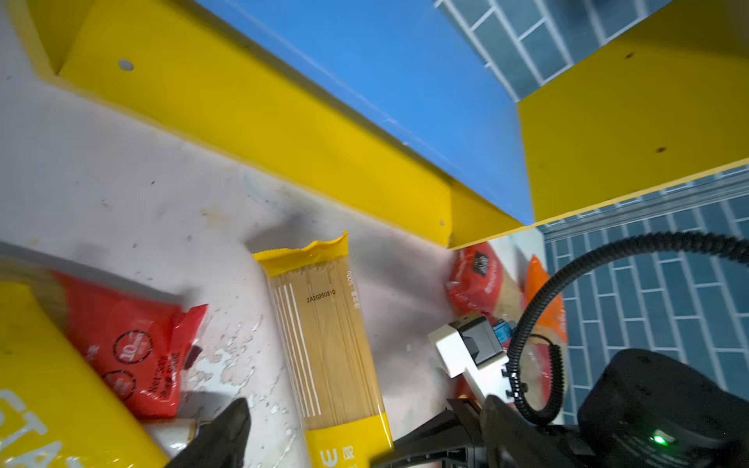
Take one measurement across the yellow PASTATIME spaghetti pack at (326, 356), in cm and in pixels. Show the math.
True span ~ 7.2 cm
Endpoints: (287, 366), (369, 347)
Span in the image = sqrt((369 - 287)**2 + (366 - 347)**2) = 84 px
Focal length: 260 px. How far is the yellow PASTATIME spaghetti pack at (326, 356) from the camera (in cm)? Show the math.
Depth = focal length * true span / span in the image = 260 * 7.2 / 84 = 22.3 cm
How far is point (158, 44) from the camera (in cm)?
24.3
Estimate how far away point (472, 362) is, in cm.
18.9
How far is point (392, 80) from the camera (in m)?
0.228
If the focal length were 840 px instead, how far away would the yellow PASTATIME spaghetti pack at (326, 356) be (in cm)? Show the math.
Depth = focal length * true span / span in the image = 840 * 7.2 / 84 = 72.0 cm
